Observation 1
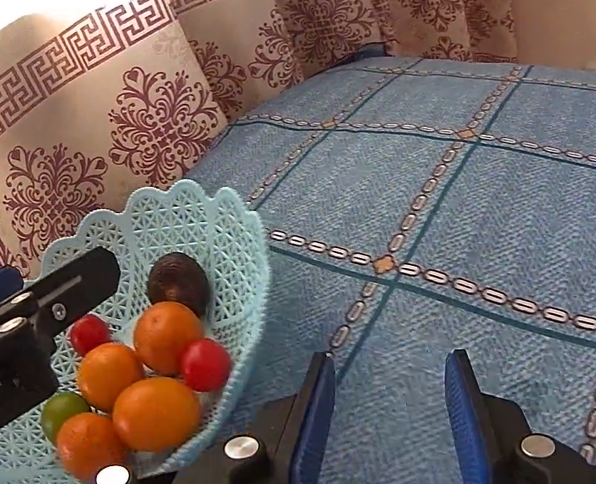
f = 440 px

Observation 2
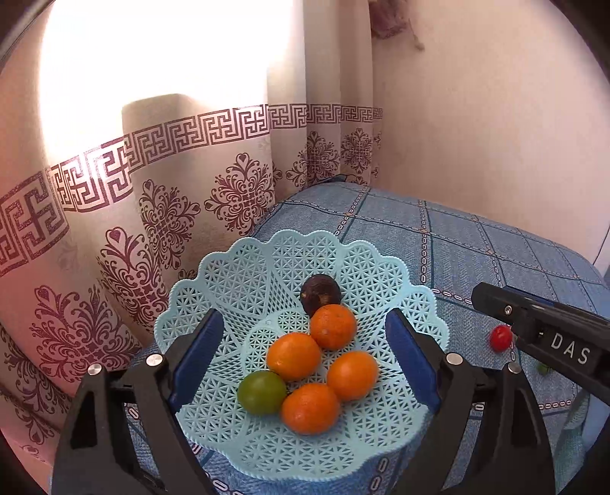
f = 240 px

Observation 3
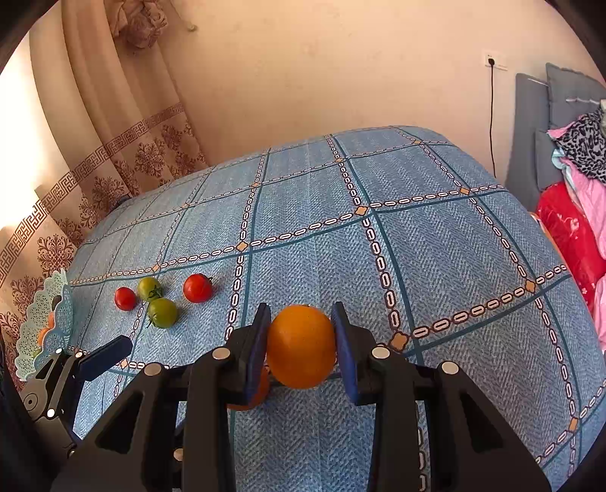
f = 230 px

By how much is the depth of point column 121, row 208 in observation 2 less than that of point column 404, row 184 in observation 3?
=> 0.088 meters.
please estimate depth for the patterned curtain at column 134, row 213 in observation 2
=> About 0.163 meters.
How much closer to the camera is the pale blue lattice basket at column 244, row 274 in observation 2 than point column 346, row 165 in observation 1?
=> 0.090 meters.
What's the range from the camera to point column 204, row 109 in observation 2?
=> About 0.267 meters.
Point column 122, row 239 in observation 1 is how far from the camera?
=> About 0.299 meters.
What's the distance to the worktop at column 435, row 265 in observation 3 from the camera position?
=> About 0.162 meters.
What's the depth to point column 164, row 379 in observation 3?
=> About 0.063 meters.
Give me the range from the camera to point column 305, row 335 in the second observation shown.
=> About 0.172 meters.
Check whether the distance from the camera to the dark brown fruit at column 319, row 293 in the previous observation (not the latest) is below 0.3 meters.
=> Yes.
